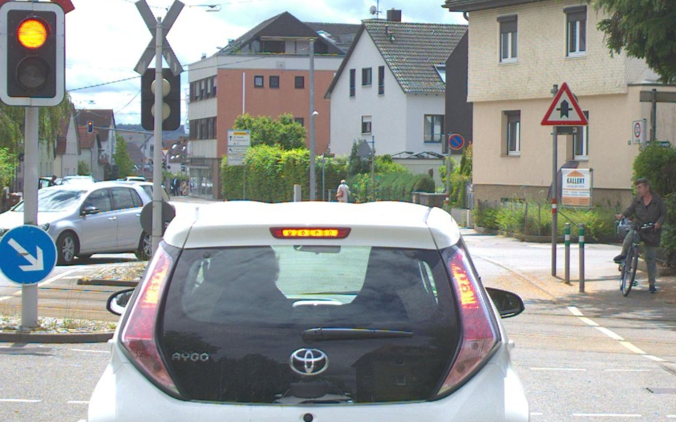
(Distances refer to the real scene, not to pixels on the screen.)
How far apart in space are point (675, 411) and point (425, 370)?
7.79 meters

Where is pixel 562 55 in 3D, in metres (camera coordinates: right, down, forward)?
(6.47, -4.48, 55.81)

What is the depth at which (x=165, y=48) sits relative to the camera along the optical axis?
31.6m

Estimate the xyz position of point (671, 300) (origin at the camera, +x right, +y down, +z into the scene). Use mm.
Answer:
(4641, 1247, 26877)

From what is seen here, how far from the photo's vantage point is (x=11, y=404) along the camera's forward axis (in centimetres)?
1364

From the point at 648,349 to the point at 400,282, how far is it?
46.0 feet

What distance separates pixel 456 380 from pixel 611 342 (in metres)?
14.5

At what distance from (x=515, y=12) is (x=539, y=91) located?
287cm

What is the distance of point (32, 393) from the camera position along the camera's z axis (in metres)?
14.3

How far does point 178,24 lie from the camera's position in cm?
3153

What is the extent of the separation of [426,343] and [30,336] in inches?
480

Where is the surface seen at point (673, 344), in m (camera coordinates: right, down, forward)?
(3.70, 1.46, 21.30)

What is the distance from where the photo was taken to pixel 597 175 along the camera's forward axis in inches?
2043

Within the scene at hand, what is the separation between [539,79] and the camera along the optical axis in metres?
57.1

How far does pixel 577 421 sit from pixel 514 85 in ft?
149

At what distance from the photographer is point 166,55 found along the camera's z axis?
31683mm

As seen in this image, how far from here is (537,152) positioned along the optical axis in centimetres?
5744

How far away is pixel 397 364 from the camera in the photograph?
678 cm
